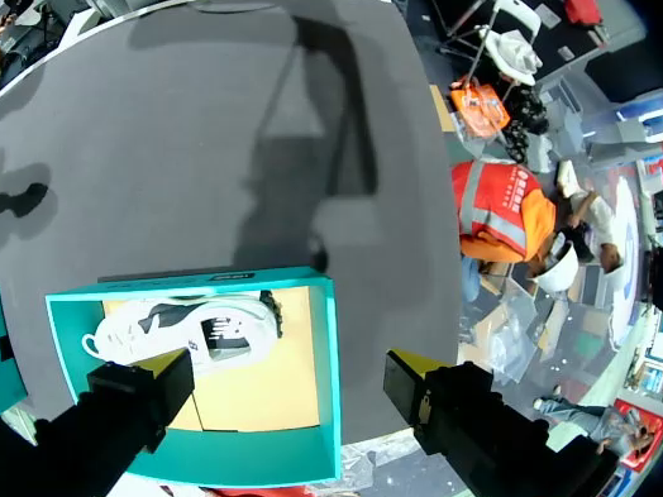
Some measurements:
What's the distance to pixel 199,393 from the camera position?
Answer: ~357mm
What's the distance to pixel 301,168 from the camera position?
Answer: ~399mm
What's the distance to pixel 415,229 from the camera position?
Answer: ~441mm
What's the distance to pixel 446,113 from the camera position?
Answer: ~1328mm
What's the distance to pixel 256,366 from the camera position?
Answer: ~379mm
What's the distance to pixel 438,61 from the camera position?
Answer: ~1381mm
